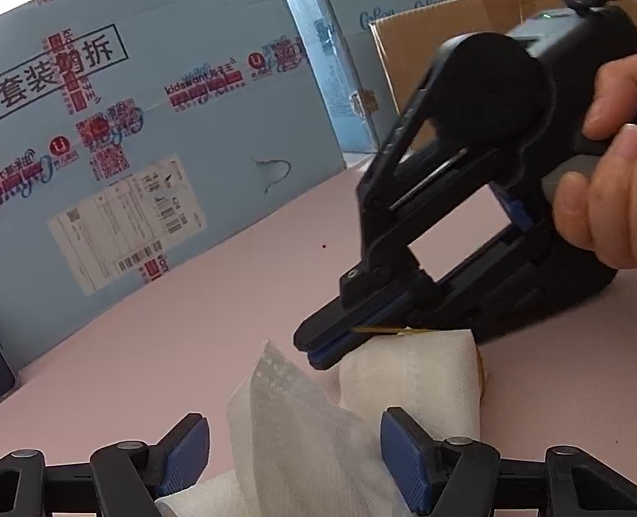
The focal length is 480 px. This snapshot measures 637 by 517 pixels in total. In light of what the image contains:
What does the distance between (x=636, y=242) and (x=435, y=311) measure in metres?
0.087

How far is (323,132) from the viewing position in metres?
0.502

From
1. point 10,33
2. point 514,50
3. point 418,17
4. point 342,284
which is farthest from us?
point 418,17

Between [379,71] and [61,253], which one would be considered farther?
[379,71]

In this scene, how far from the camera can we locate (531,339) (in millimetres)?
199

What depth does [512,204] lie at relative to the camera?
17.1cm

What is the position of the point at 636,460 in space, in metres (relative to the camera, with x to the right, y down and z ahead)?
(0.109, 0.065, 0.127)

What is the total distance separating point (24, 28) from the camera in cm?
31.7

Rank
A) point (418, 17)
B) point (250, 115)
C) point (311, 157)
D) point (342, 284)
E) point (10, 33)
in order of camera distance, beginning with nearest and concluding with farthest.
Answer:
point (342, 284) → point (10, 33) → point (418, 17) → point (250, 115) → point (311, 157)

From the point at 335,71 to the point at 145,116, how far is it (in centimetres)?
23.8

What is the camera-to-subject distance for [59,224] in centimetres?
36.3

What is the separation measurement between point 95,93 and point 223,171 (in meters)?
0.142

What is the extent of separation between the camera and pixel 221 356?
0.887 ft

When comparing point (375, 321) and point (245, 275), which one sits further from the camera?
point (245, 275)

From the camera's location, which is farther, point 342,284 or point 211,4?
point 211,4

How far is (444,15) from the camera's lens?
368 mm

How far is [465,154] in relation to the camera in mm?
169

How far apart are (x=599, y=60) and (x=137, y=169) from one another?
363 mm

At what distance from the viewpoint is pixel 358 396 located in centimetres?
17.2

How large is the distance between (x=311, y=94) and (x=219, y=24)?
0.401ft

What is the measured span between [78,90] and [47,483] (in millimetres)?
366

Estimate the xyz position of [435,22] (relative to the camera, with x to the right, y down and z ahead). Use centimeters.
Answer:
(10.2, -20.8, 37.9)

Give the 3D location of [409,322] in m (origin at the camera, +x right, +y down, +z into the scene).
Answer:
(0.037, 0.026, 0.194)
